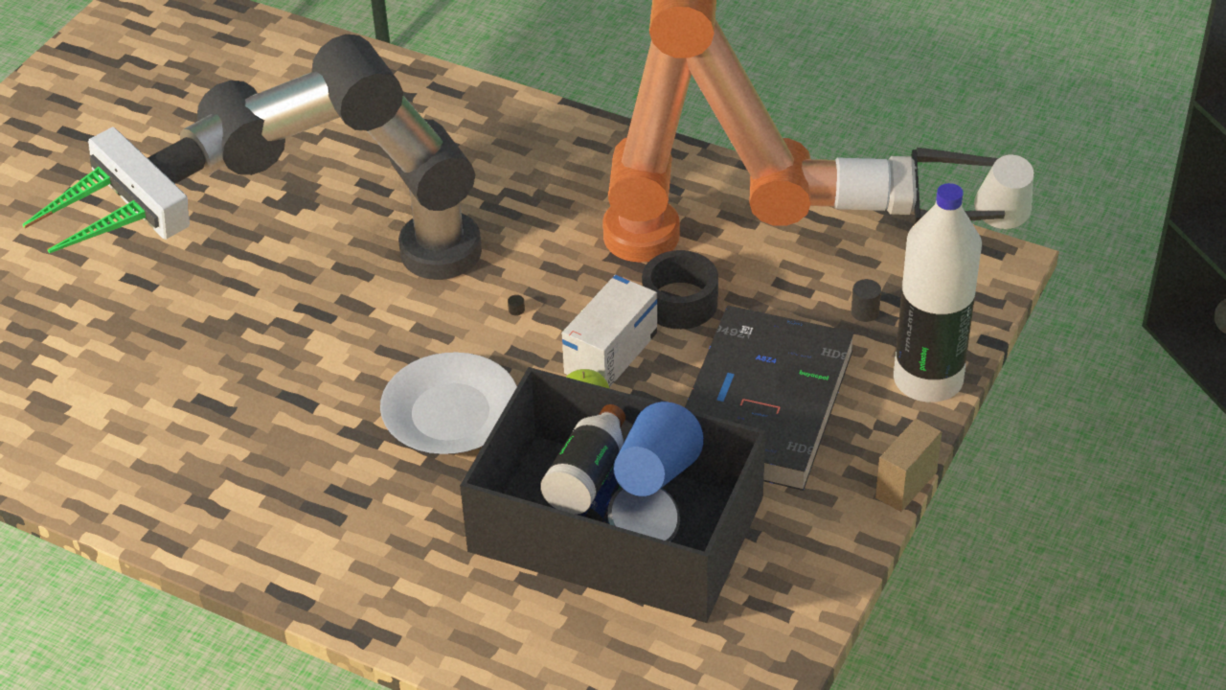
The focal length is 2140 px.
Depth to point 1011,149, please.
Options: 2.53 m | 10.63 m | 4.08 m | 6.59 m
4.08 m
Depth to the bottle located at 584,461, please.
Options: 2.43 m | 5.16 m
2.43 m
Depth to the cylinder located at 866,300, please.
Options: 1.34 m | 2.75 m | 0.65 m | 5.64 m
2.75 m
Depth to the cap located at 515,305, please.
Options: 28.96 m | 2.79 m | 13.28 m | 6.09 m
2.79 m
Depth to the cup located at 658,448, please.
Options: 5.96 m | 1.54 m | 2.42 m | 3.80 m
2.42 m
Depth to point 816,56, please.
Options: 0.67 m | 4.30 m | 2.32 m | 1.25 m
4.30 m
